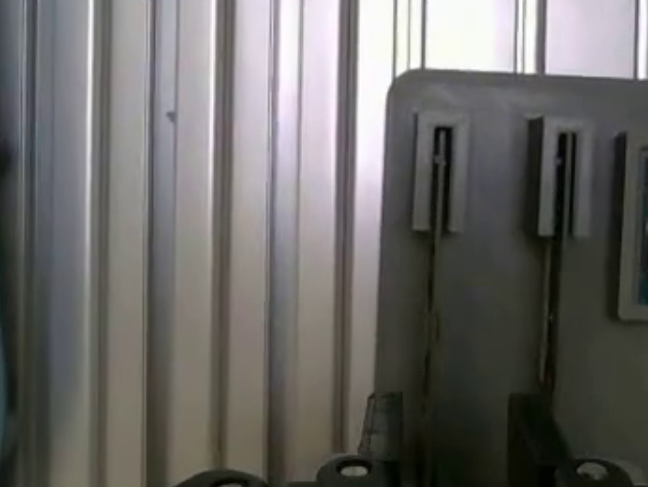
**Is the silver striped table at (178,201) nearer the camera than the spot at pixel (589,199) is?**
No

**what depth is the spot at pixel (216,356) at
Roughly is fine. Say it as you would aloud.**
Two hundred forty-nine millimetres

**Depth of the spot at pixel (150,368) from the viewer? Roughly is fine. Say it as you would aloud.**
Two hundred fifty-two millimetres

**Let me know the depth of the spot at pixel (354,143). Roughly is fine. Say it as you would aloud.**
Two hundred forty millimetres

